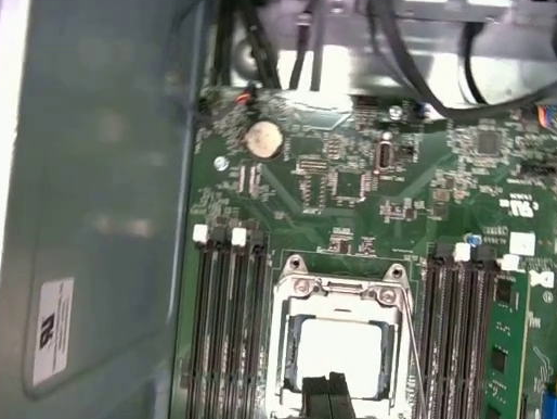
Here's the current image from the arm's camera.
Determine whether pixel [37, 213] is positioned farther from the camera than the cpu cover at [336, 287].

No.

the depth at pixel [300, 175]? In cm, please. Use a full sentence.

The camera sees pixel [300, 175] at a depth of 24.0 cm.

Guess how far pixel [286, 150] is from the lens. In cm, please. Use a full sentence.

The camera sees pixel [286, 150] at a depth of 24.2 cm.

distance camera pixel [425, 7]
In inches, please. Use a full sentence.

The estimated depth of pixel [425, 7] from the camera is 6.3 in.

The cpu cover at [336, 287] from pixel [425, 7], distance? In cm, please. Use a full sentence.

The vector from the cpu cover at [336, 287] to pixel [425, 7] has a length of 13.7 cm.

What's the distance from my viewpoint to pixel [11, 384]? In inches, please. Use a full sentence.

Pixel [11, 384] sits 4.6 in from the camera.

